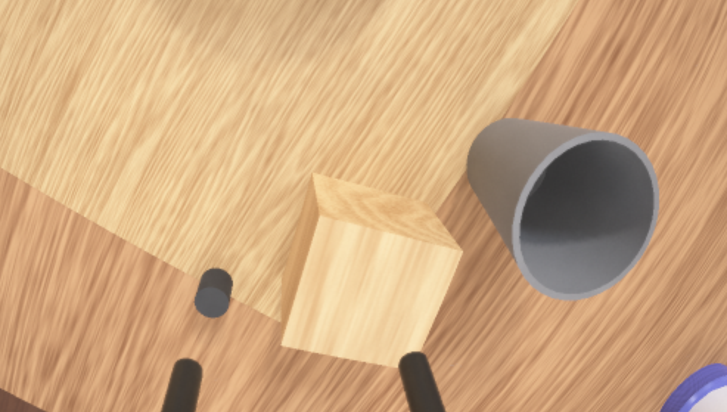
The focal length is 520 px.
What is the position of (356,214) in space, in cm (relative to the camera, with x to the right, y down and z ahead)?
(-0.3, 0.4, 21.6)

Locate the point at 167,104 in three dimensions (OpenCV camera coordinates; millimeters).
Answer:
(-94, -50, 237)

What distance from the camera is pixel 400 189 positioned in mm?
269

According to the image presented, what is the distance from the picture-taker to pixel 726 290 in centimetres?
33.3

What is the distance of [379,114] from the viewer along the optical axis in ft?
0.833

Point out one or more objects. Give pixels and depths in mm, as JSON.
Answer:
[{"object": "cup", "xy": [568, 204], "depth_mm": 250}, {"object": "block", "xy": [364, 273], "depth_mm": 212}, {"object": "cap", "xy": [214, 293], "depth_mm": 249}]

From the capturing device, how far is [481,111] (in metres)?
0.261

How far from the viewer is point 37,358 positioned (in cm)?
27.2

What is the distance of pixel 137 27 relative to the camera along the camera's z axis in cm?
22.2

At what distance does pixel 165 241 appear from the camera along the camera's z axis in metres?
0.260

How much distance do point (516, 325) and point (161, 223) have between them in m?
0.218

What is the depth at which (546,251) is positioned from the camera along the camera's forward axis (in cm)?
23.2
